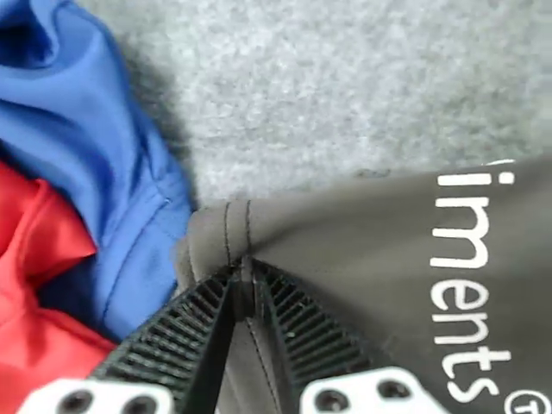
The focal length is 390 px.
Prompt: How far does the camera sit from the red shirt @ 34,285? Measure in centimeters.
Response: 11.9

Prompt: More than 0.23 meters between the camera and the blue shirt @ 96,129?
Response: Nope.

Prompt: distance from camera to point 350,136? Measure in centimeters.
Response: 11.3

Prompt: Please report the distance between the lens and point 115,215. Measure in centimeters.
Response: 12.0

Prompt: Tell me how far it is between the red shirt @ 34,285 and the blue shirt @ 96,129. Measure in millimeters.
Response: 51

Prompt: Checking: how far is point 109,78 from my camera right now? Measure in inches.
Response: 4.0

